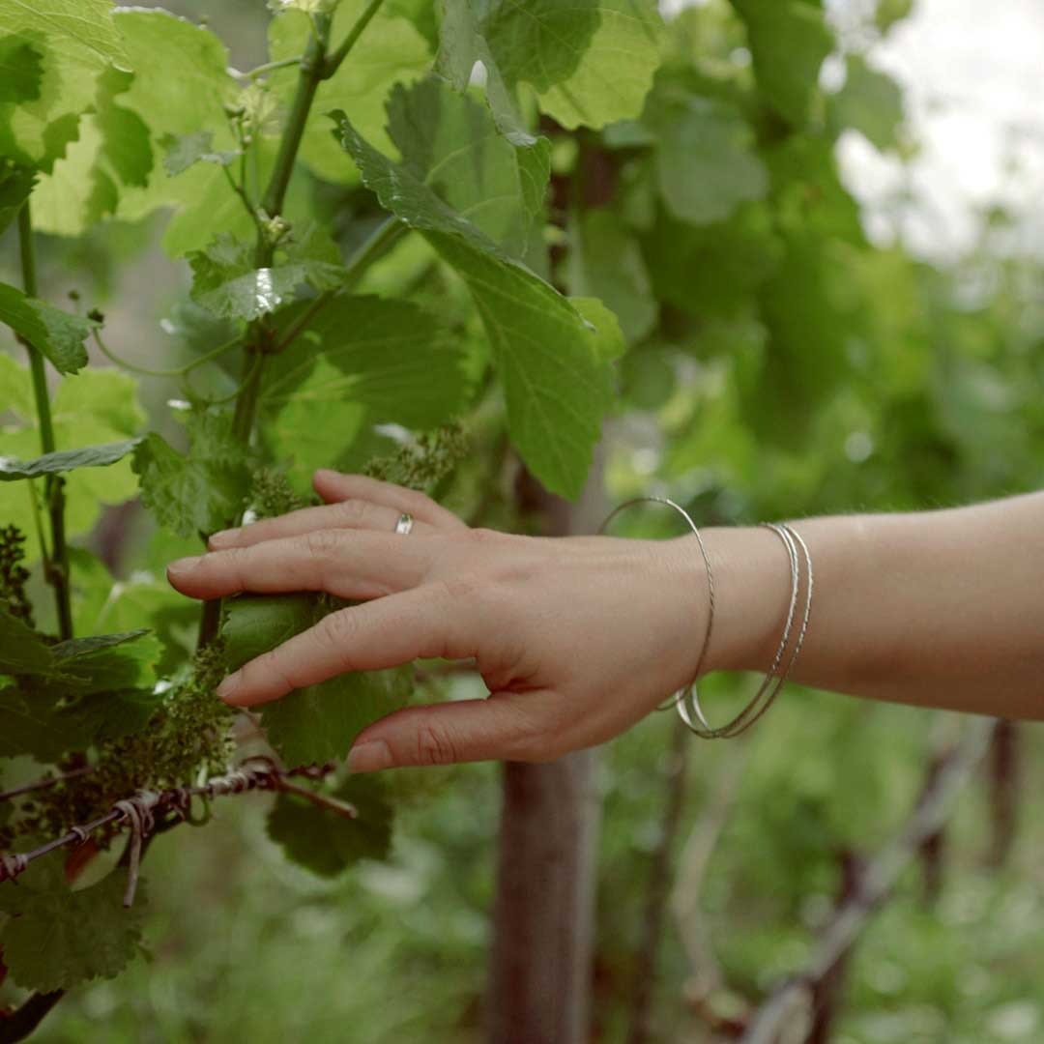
The depth of the large green leaf at (x=511, y=327) is 479 millimetres.
Looking at the thin bangle at (x=709, y=587) and pixel (x=344, y=648), the camera sits closer to pixel (x=344, y=648).
In camera coordinates, pixel (x=414, y=4) has a depth of 497 millimetres.
Measured from the camera, pixel (x=633, y=631) is 477 millimetres away.
From where the picture was taken, pixel (x=53, y=331) is about 416 millimetres away.
The distance from the large green leaf at (x=511, y=327) to the thin bangle at (x=709, y=587) is 98 millimetres.
The distance separating pixel (x=633, y=631) and pixel (x=414, y=4) is roughly 195 millimetres.
